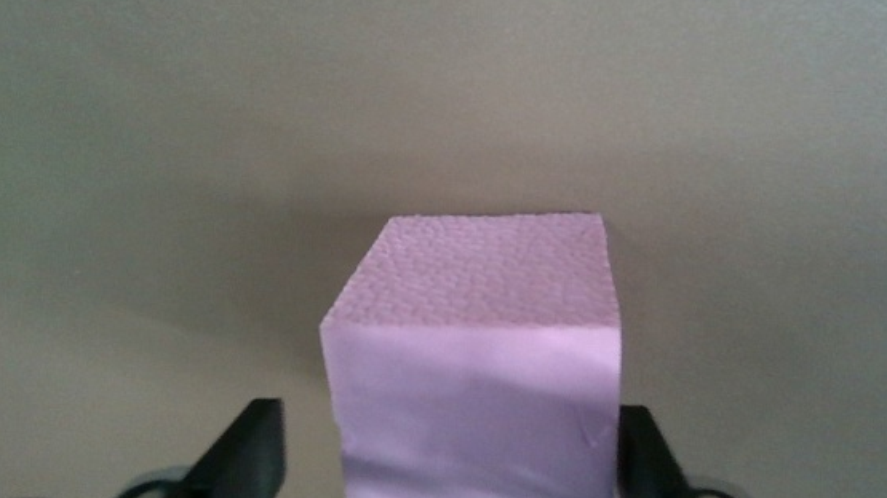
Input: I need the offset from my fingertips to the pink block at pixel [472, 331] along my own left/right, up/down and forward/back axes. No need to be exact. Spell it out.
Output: seven millimetres to the right / forty-three millimetres up / forty-five millimetres back
